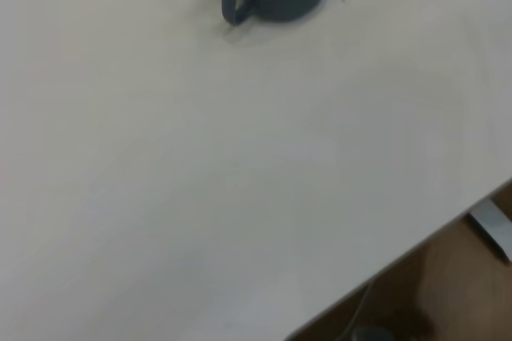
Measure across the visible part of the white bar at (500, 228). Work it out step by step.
Real size ≈ 7.5 cm
Edge pixels: (486, 242), (510, 220)
Size in the image = √((510 - 486)² + (242 - 220)²) = 33 px
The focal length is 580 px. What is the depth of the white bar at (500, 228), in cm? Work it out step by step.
Depth = focal length × real size / size in the image = 580 × 7.5 / 33 = 131.8 cm
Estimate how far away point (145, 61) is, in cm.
55.2
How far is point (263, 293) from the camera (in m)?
0.47
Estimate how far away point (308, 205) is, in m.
0.50
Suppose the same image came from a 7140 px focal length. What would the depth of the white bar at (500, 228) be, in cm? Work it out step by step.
Depth = focal length × real size / size in the image = 7140 × 7.5 / 33 = 1622.7 cm
